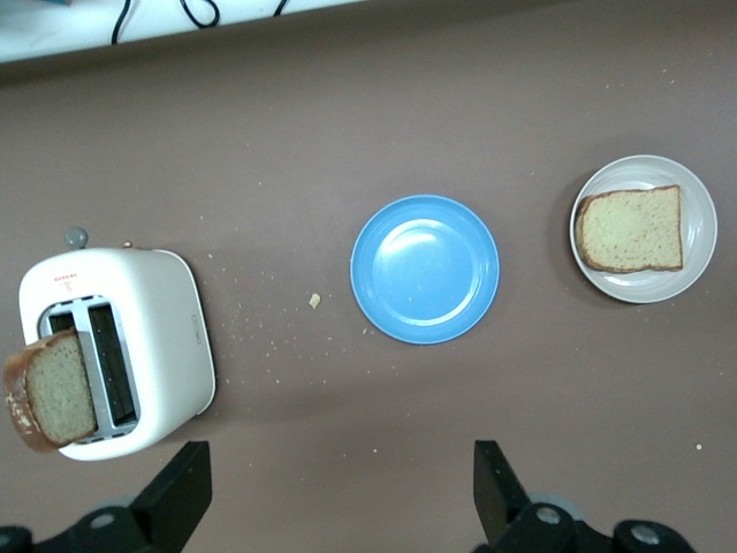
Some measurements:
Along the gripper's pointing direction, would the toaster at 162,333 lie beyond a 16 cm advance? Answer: yes
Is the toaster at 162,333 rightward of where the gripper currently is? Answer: no
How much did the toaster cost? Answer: Can't tell from the photo.
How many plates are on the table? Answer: There are two plates on the table.
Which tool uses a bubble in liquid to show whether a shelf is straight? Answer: A spirit level
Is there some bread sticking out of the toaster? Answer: Yes, a slice of bread is sticking out of the toaster.
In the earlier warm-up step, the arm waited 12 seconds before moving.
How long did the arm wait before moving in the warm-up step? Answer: 12 seconds
